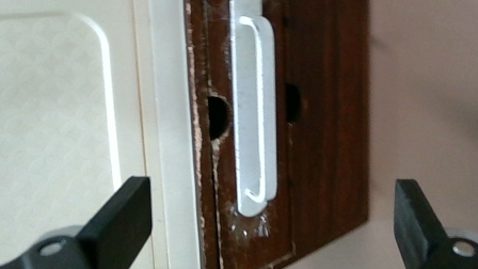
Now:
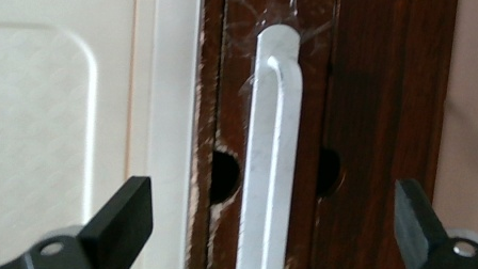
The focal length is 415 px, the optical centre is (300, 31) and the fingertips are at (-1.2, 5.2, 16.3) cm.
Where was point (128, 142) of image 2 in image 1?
[140, 100]
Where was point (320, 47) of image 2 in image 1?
[276, 6]
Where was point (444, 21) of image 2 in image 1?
out of view
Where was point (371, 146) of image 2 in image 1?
[322, 78]
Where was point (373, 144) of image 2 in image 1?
[323, 76]
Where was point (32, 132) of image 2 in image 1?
[62, 103]
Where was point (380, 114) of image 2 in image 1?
[325, 53]
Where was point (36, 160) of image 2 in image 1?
[68, 126]
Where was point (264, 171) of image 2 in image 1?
[248, 106]
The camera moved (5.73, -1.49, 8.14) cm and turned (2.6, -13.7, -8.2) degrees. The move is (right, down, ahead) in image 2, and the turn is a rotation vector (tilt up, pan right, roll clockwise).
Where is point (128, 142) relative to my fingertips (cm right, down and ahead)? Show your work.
In image 1: (140, 100)
Lens distortion: small
Without the rotation = (140, 100) rotated by (-2.6, 13.7, 8.2) degrees = (236, 99)
Parallax in x = 236 - 128 = 108 px
Pixels from centre = 236 - 300 = -64 px
Depth = (focal length · move right - pixels from centre · move ahead) / parallax = (415 · 5.73 - (-64) · 8.14) / 108 = (2377.95 - (-520.96)) / 108 = 2898.91 / 108 = 26.8 cm
Right of the camera = (x - centre x) · depth / focal length = (128 - 300) · 26.8 / 415 = -11.1 cm
Down from the camera = (y - centre y) · depth / focal length = (142 - 31) · 26.8 / 415 = 7.2 cm
Offset = (right, down, depth) - fingertips = (-11.1, 7.2, 26.8) - (-1.2, 5.2, 16.3) = (-9.9, 2.0, 10.5) cm
Between the fingers? no
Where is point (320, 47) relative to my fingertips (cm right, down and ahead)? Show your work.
In image 1: (276, 6)
Lens distortion: small
Without the rotation = (276, 6) rotated by (-2.6, 13.7, 8.2) degrees = (378, 29)
Parallax in x = 378 - 320 = 58 px
Pixels from centre = 378 - 300 = 78 px
Depth = (focal length · move right - pixels from centre · move ahead) / parallax = (415 · 5.73 - 78 · 8.14) / 58 = (2377.95 - 634.92) / 58 = 1743.03 / 58 = 30.1 cm
Right of the camera = (x - centre x) · depth / focal length = (320 - 300) · 30.1 / 415 = 1.5 cm
Down from the camera = (y - centre y) · depth / focal length = (47 - 31) · 30.1 / 415 = 1.2 cm
Offset = (right, down, depth) - fingertips = (1.5, 1.2, 30.1) - (-1.2, 5.2, 16.3) = (2.7, -4.0, 13.8) cm
Between the fingers? no
